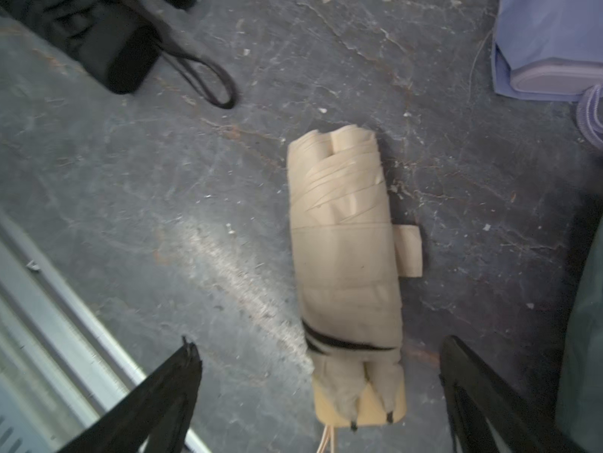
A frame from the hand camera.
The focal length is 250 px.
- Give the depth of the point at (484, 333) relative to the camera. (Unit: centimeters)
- 16.1 centimeters
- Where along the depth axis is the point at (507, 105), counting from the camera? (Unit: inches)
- 6.3 inches
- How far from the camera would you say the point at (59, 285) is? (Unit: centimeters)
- 20.8 centimeters
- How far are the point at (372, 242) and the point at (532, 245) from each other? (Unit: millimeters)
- 115 millimeters
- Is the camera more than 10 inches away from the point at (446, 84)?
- Nope
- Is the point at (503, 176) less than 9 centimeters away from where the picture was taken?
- Nope
